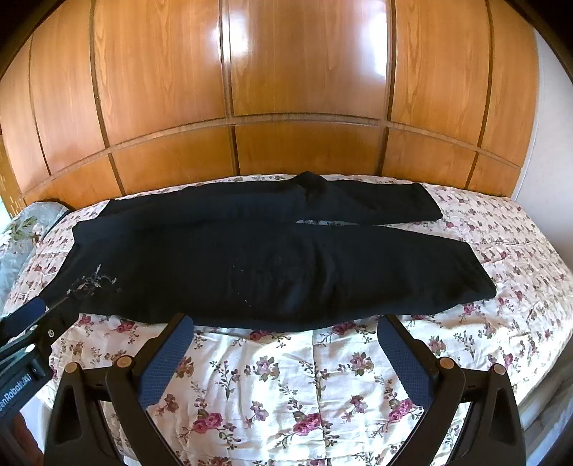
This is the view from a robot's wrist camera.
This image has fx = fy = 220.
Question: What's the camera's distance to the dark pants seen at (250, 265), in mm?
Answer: ~309 mm.

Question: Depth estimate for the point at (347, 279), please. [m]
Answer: ~0.284 m.

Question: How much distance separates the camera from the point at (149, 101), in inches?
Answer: ~15.5 in.

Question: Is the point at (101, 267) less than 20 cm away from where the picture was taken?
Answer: No.

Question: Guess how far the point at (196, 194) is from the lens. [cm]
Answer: ~37.0 cm.

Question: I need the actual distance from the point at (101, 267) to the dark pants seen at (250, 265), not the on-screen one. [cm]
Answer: ~29.9 cm.

